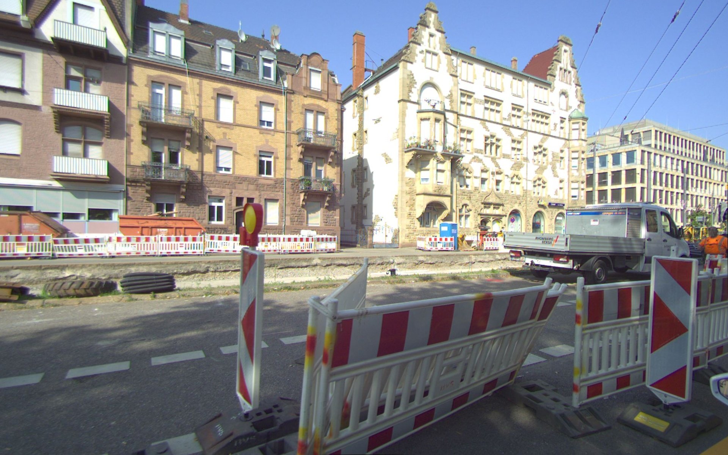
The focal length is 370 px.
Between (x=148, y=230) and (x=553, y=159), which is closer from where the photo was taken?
(x=148, y=230)

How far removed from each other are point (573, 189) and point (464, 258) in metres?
32.8

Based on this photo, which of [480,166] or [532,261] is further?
[480,166]

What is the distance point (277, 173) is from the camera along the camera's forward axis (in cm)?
2778

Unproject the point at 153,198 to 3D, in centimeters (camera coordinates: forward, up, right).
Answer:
(2393, 195, -1367)

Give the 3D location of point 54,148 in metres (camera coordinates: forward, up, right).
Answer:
(21.24, 4.47, -17.78)

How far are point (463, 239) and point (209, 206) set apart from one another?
823 inches

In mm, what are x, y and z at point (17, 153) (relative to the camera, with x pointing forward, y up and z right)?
(20391, 4031, -19087)

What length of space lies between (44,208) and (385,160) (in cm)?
2492

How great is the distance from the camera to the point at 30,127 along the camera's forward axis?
20663mm

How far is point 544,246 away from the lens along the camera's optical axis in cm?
974

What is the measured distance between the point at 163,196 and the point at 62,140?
19.2ft

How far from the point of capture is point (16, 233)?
54.7 feet

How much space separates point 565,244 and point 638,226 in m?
3.59

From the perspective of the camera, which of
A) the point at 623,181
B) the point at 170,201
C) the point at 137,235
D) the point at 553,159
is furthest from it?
the point at 623,181

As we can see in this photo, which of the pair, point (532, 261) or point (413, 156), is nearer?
point (532, 261)

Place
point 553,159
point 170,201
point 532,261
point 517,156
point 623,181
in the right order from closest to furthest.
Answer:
point 532,261 → point 170,201 → point 517,156 → point 553,159 → point 623,181

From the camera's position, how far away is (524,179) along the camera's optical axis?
42.5m

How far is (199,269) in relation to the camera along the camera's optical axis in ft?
47.2

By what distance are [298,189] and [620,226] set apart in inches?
862

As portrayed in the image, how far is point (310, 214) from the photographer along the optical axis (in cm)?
2925

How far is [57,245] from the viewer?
19.5 metres

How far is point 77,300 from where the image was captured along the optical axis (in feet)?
20.7
